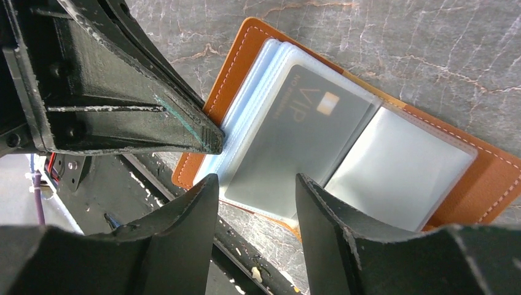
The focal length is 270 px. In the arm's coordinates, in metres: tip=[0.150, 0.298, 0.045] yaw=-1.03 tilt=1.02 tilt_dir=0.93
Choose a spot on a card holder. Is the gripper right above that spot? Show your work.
Card holder: pixel (485, 190)
Going straight down, the gripper lands at: (257, 178)
Offset right in the image ≈ 0.105 m
Offset up in the image ≈ -0.002 m
Image right, in the arm's axes = (cos(yaw), sin(yaw)) = (cos(-1.03), sin(-1.03)) = (0.515, -0.857)
Image up, in the arm's axes = (-sin(yaw), cos(yaw)) = (0.857, 0.515)
Move = offset right × image right + offset up × image up = 0.105 × (0.515, -0.857) + (-0.002) × (0.857, 0.515) = (0.052, -0.091) m
New position = tip + move = (0.150, 0.298) + (0.052, -0.091) = (0.202, 0.207) m
Length of the move = √(0.052² + (-0.091)²) = 0.105 m
Lined up (within 0.02 m)? 0.105 ≥ 0.02, so no
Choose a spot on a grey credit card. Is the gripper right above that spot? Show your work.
Grey credit card: pixel (319, 116)
Going straight down, the gripper lands at: (257, 178)
Offset right in the image ≈ 0.033 m
Offset up in the image ≈ 0.034 m
Image right, in the arm's axes = (cos(yaw), sin(yaw)) = (cos(-1.03), sin(-1.03)) = (0.515, -0.857)
Image up, in the arm's axes = (-sin(yaw), cos(yaw)) = (0.857, 0.515)
Move = offset right × image right + offset up × image up = 0.033 × (0.515, -0.857) + 0.034 × (0.857, 0.515) = (0.046, -0.011) m
New position = tip + move = (0.150, 0.298) + (0.046, -0.011) = (0.196, 0.287) m
Length of the move = √(0.046² + (-0.011)²) = 0.047 m
Lined up (within 0.02 m)? 0.047 ≥ 0.02, so no
